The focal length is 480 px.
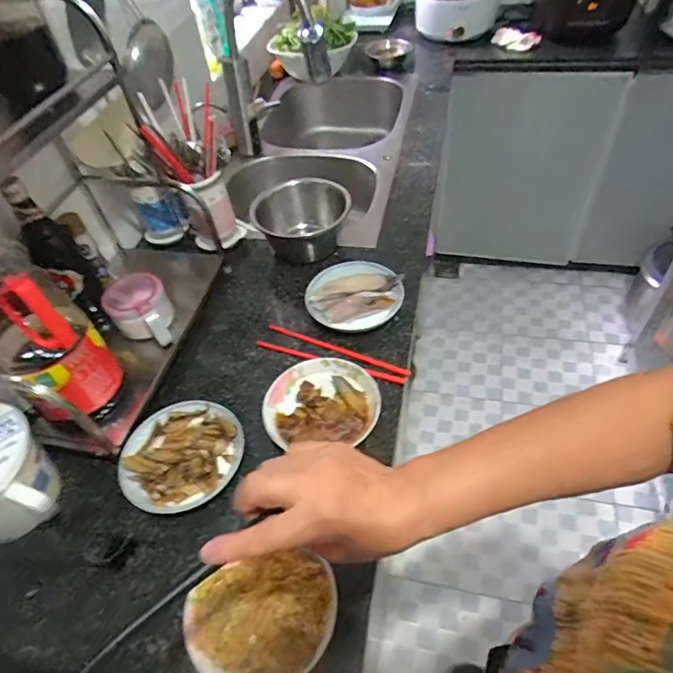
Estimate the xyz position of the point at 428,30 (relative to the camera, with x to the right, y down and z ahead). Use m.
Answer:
(0.280, -0.931, 1.476)

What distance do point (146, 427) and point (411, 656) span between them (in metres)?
0.943

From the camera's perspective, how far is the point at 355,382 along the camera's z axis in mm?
684

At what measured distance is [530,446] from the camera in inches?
14.34

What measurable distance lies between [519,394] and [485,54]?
1049 mm

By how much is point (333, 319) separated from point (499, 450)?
0.434 m

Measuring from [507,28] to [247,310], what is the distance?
1.260 m

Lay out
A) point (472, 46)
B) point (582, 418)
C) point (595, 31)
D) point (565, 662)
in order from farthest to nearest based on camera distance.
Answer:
point (595, 31), point (472, 46), point (582, 418), point (565, 662)

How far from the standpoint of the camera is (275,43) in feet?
4.400

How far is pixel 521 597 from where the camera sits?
1210mm

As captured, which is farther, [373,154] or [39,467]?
[373,154]

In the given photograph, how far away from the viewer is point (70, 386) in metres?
0.615

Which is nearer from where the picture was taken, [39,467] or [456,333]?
[39,467]

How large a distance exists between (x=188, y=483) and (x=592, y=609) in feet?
1.518

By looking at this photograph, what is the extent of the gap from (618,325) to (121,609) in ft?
6.110

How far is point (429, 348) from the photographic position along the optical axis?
1769 millimetres

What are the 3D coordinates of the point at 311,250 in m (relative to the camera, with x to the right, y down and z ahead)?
(-0.045, -0.157, 0.879)

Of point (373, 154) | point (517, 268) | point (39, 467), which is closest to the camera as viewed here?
point (39, 467)

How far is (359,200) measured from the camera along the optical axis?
112.2 centimetres

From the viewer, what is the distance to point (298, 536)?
0.310 m

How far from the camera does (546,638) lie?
33.0 cm

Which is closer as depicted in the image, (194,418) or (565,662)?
(565,662)

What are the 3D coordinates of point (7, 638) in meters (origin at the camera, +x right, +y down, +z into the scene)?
(-0.353, 0.325, 0.515)
